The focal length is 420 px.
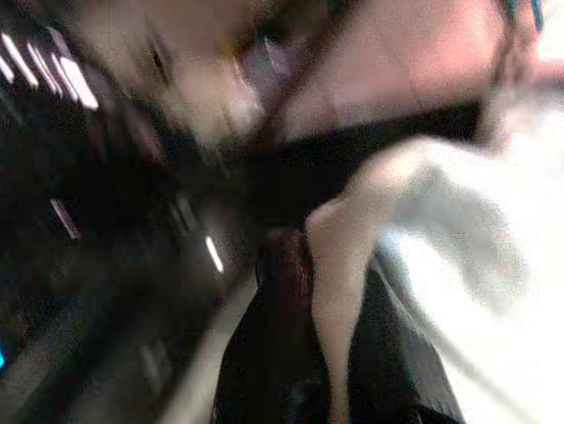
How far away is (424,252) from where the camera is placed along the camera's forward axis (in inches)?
3.17

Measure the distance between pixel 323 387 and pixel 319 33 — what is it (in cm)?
86.9

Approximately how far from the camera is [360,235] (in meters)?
0.072

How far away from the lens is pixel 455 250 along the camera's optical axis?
82 mm

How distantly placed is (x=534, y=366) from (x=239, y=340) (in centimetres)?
6.1

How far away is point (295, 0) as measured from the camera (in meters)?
0.893

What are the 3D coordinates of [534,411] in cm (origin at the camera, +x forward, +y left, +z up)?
(8.0, -4.9, -3.8)

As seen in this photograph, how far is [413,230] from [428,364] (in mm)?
27

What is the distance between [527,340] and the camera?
0.084 m

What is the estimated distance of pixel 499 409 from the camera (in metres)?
0.080

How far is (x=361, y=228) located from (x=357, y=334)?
19 mm

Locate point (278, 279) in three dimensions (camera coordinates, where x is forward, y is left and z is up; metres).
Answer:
(0.069, 0.000, -0.011)

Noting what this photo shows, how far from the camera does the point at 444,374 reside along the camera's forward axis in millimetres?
62

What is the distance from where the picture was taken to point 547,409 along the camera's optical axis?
8.0 centimetres

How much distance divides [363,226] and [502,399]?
45 mm

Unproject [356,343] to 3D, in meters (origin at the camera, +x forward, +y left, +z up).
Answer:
(0.061, -0.011, -0.019)

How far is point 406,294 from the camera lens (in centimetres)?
7.8

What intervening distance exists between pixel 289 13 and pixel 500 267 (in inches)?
36.05
